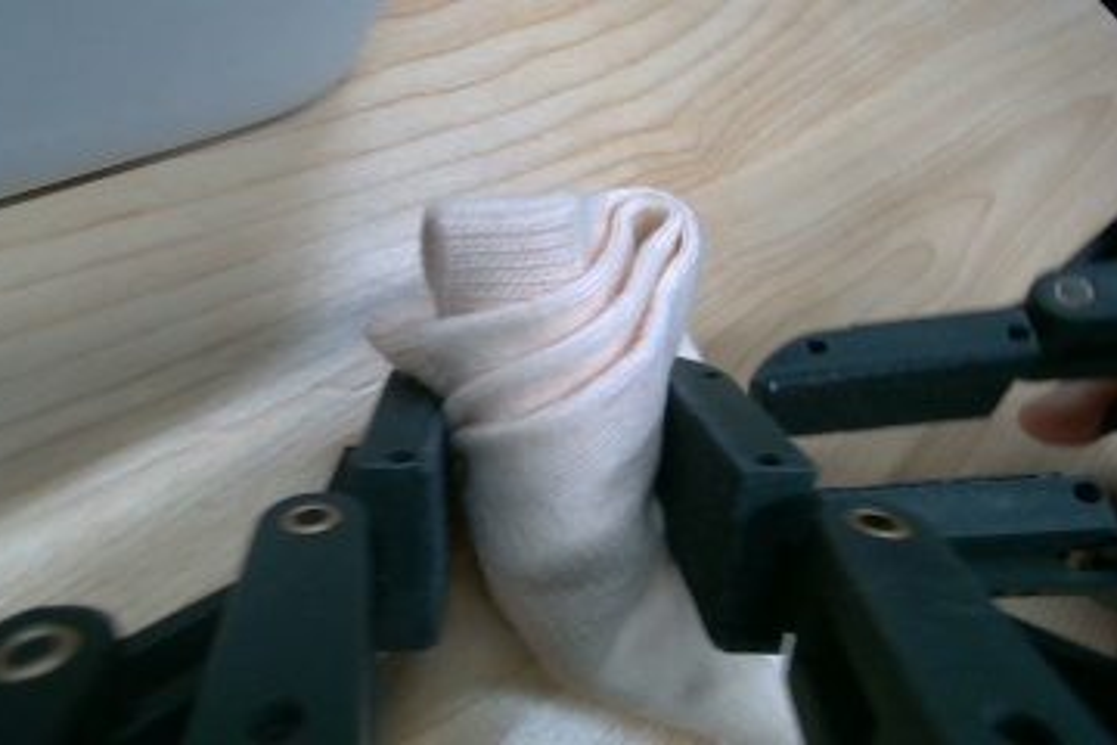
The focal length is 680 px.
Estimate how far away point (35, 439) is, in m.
0.091
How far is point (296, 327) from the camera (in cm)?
11.1
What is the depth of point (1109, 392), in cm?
12.0
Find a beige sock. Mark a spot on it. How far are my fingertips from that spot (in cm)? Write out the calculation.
Where the fingertips would meet: at (545, 417), depth ≈ 11.4 cm
Beige sock: at (538, 339), depth ≈ 8.3 cm
Ahead = object depth - fingertip depth = 8.3 - 11.4 = -3.1 cm
Right of the fingertips ≈ -0.3 cm
Down from the fingertips ≈ -1.2 cm
Straight-line distance = √(ahead² + right² + down²) = √((-3.1)² + (-0.3)² + (-1.2)²) = 3.3 cm
